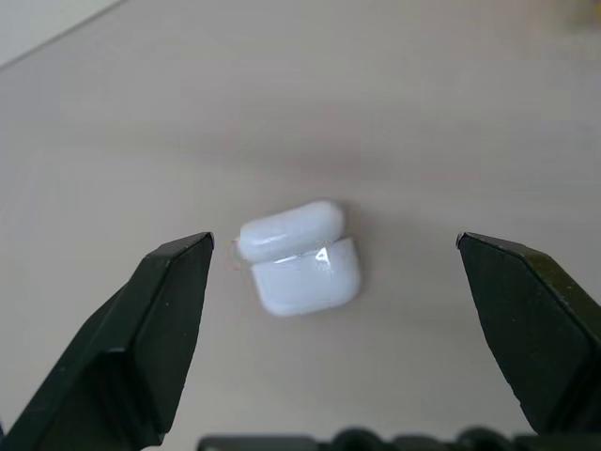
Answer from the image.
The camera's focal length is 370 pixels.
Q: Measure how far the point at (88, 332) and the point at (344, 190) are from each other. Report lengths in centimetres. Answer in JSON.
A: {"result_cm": 12.3}
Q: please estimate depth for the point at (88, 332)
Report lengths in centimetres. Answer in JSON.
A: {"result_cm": 6.2}
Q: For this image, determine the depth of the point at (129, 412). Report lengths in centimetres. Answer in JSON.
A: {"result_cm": 6.3}
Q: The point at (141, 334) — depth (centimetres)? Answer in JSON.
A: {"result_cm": 6.1}
